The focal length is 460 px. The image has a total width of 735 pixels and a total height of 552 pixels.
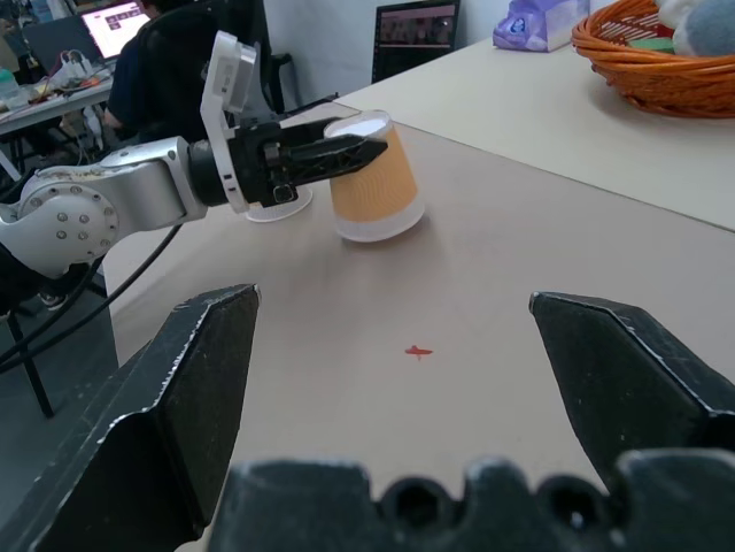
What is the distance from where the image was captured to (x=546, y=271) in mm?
305

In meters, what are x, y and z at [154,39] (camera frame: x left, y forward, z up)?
(0.566, 1.234, 0.628)

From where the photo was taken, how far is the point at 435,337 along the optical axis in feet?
0.916

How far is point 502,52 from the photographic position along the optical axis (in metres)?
0.779

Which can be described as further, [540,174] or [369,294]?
[540,174]

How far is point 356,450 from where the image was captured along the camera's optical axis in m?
0.230

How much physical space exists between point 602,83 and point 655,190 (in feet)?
0.863

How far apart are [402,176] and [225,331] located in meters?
0.286

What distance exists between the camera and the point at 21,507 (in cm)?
4.8

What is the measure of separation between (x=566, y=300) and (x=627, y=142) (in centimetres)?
41.5

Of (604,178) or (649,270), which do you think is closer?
(649,270)

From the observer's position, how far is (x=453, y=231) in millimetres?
370

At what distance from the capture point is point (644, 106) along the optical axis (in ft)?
1.498

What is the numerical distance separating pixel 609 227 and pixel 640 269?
0.052m

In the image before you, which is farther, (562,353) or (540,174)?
(540,174)

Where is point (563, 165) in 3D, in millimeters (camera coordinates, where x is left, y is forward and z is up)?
(-183, 417, 97)

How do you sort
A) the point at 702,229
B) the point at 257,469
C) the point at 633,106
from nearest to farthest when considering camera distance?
the point at 257,469 → the point at 702,229 → the point at 633,106

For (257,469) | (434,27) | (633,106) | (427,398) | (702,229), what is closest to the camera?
(257,469)

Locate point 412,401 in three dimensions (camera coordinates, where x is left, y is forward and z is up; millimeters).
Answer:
(-27, 246, -70)

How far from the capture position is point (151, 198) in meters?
0.310

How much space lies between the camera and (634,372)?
6.9 cm

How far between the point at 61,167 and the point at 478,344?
29.4 cm

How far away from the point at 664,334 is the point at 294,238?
14.50 inches
